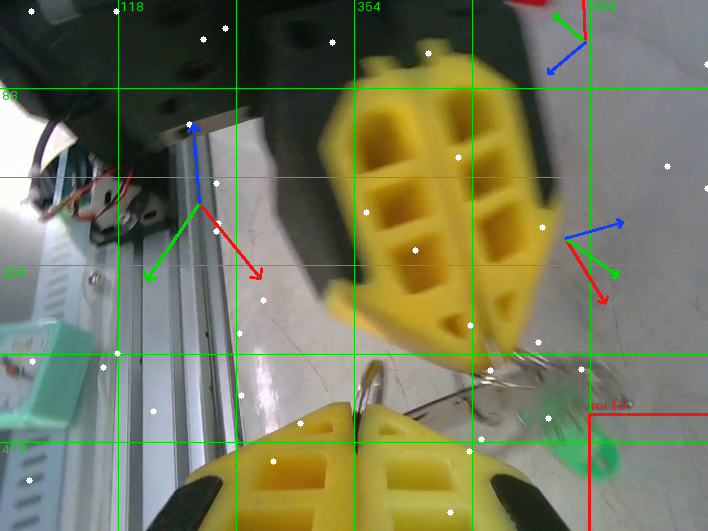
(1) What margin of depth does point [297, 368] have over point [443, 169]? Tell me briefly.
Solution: Behind point [443, 169], at a greater camera distance, sits point [297, 368], by 7.0 inches.
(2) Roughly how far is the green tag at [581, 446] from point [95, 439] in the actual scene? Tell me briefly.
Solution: Taking depth into account, the green tag at [581, 446] and point [95, 439] are 10.6 inches apart.
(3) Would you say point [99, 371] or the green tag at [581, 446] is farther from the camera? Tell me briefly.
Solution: Depth comparison of point [99, 371] and the green tag at [581, 446]: the farther is point [99, 371].
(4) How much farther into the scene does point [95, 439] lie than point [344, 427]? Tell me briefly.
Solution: Depth-wise, point [95, 439] exceeds point [344, 427] by 7.1 inches.
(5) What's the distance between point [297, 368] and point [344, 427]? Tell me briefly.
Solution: Measured in 3D, the distance from point [297, 368] to point [344, 427] is 7.1 inches.
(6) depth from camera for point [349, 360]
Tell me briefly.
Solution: Point [349, 360] sits 9.9 inches from the camera.
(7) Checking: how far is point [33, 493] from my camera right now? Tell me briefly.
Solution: The range from the camera to point [33, 493] is 9.9 inches.
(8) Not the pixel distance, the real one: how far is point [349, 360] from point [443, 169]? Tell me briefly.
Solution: The distance separating point [349, 360] and point [443, 169] is roughly 7.4 inches.
